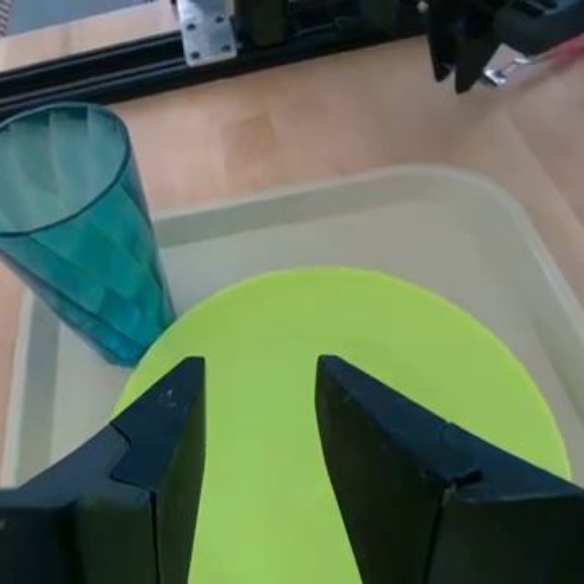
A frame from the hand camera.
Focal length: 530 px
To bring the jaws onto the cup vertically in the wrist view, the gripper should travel 0.008 meters up.
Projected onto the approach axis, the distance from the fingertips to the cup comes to 0.198 meters.
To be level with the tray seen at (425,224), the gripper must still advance 0.275 meters.
